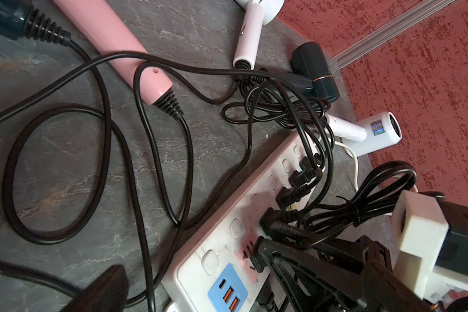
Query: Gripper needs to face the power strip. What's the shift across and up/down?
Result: Left: 27 millimeters, down: 102 millimeters
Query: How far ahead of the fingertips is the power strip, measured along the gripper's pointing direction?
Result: 66 millimeters
